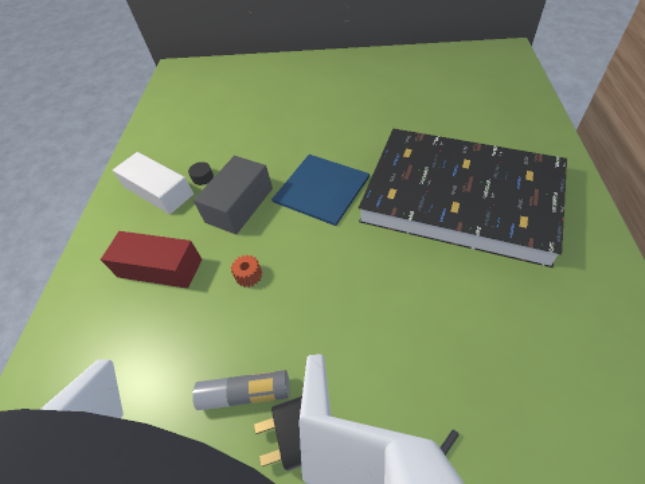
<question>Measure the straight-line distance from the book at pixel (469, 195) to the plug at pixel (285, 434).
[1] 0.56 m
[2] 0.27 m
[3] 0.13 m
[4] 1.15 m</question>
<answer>2</answer>
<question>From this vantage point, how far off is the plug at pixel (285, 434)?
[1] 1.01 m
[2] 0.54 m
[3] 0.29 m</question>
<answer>3</answer>
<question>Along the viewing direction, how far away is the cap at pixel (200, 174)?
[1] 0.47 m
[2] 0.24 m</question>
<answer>1</answer>
